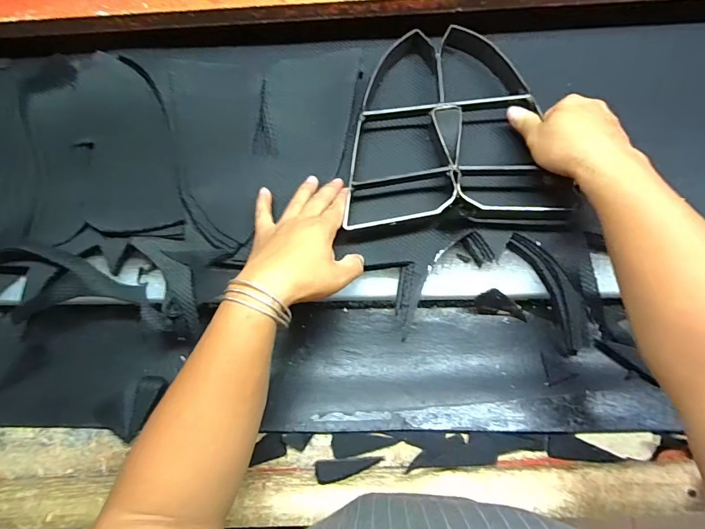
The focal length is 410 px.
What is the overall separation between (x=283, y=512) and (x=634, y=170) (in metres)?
0.43

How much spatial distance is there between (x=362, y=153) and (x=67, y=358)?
411 mm

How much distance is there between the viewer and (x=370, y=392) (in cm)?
45.0

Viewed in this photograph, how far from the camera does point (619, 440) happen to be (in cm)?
42.6

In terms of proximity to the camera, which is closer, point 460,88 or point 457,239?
point 457,239

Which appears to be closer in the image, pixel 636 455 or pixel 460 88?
pixel 636 455

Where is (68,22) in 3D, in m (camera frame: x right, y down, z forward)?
(-0.337, -0.286, 0.470)

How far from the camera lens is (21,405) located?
1.466 feet

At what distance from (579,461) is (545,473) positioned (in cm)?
4.6

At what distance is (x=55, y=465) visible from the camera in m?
0.42

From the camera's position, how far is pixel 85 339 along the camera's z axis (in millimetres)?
456

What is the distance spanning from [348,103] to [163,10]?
23.1 centimetres

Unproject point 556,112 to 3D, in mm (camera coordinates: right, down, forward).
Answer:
(195, -146, 401)

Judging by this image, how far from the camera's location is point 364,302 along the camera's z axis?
1.612 ft

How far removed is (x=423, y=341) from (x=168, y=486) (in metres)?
0.29

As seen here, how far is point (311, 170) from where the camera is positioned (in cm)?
47.0

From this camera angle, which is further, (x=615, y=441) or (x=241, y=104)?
(x=241, y=104)

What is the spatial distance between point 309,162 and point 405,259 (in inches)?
6.27

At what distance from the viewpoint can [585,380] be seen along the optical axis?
0.45 meters

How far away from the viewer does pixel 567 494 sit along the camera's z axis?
0.39 metres

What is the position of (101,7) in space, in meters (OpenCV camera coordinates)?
(-0.284, -0.289, 0.451)
